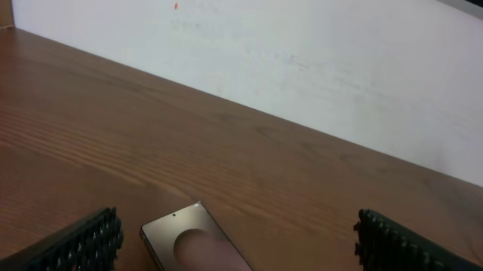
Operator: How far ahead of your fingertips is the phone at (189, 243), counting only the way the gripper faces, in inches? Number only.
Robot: 4.3
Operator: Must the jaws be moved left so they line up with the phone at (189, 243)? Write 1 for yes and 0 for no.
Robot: 1
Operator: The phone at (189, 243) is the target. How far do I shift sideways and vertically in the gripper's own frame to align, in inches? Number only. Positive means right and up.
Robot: [-2.2, -5.6]
